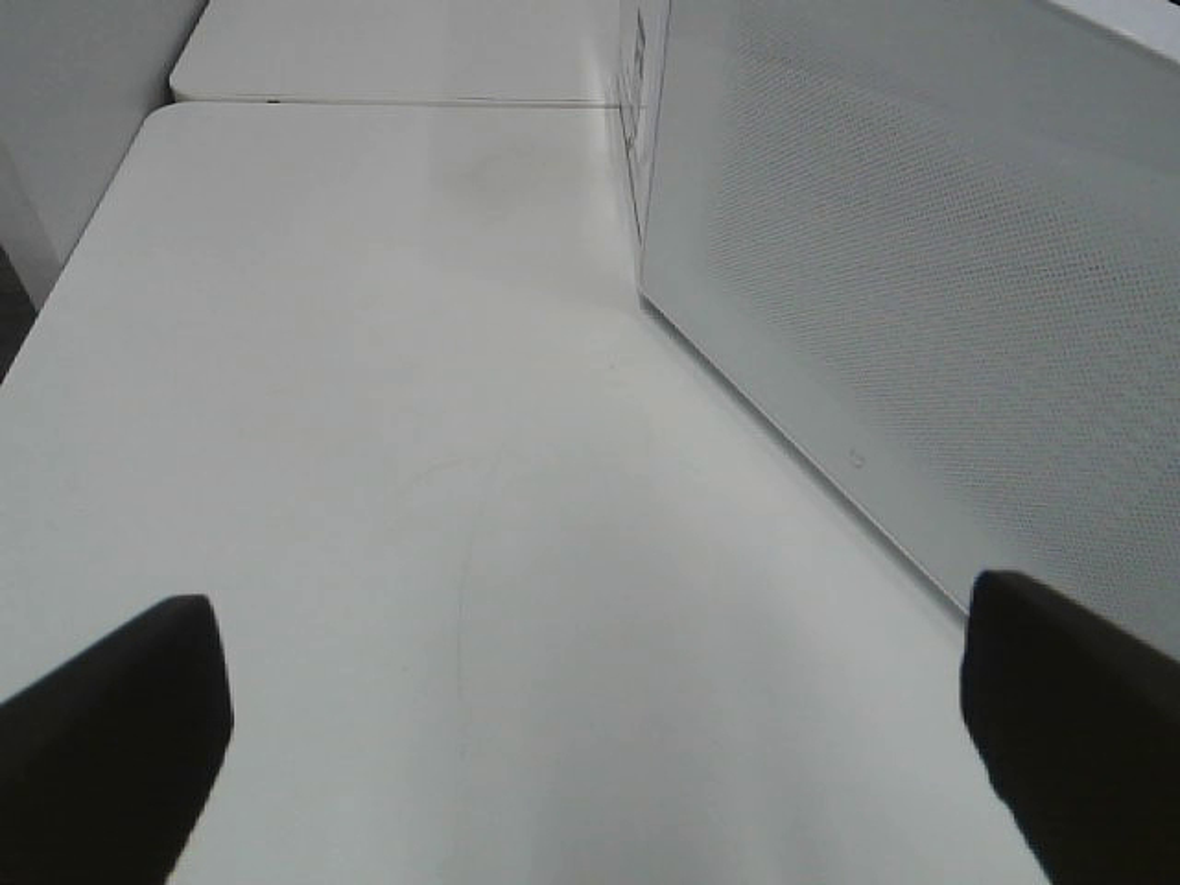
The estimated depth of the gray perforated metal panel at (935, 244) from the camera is 13.4 in.
